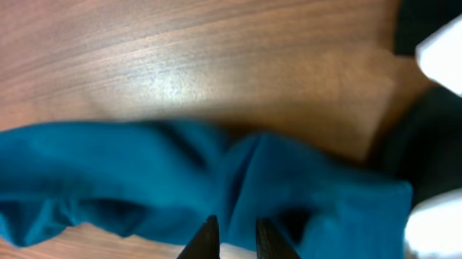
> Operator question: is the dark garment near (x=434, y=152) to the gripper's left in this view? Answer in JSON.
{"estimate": false}
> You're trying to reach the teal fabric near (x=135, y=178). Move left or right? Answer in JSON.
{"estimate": "left"}
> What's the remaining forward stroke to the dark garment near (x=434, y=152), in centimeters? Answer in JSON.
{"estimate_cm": 10.7}
